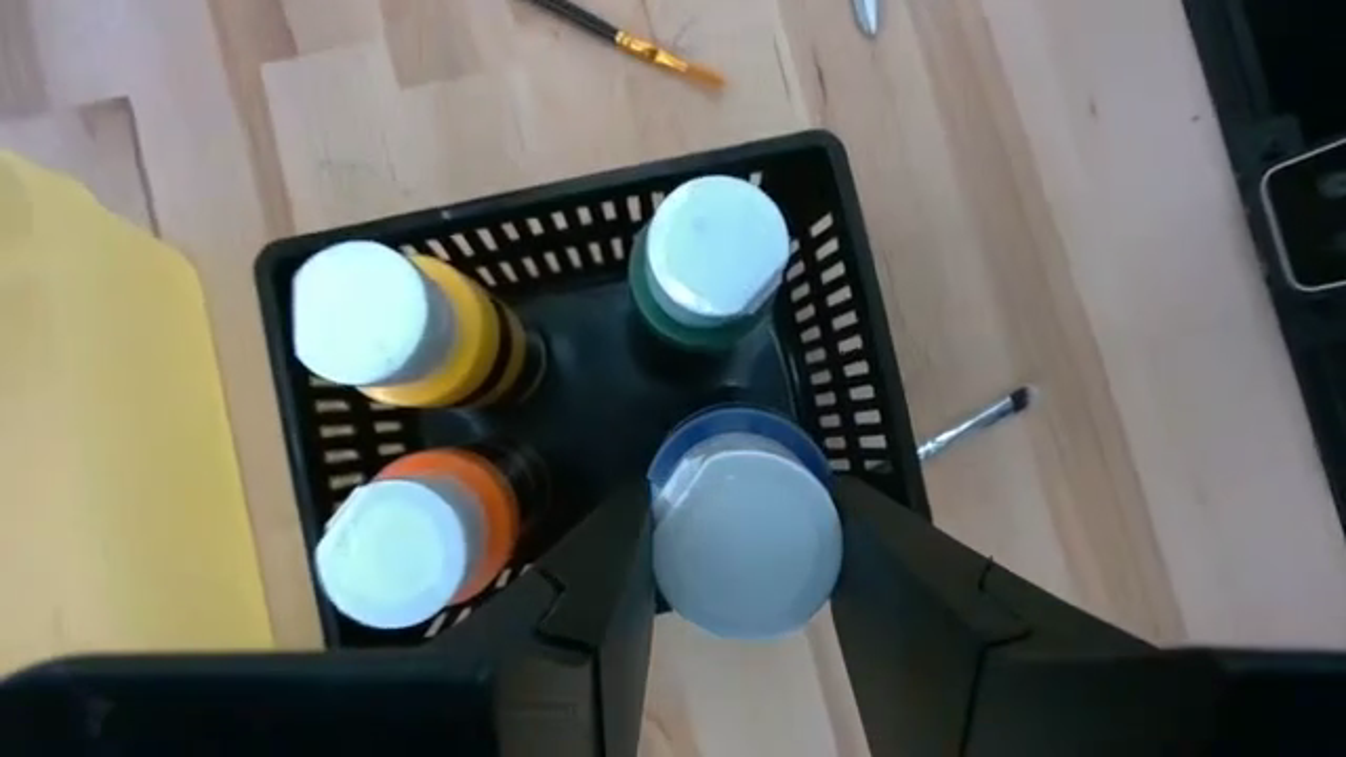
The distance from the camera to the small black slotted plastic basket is 20.0 cm.
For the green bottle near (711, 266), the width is 2.8 cm.
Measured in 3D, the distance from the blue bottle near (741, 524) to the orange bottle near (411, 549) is 6.5 cm.
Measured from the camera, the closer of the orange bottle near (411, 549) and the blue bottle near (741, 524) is the blue bottle.
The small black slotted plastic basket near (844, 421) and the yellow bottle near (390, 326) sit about 12.8 cm from each other.
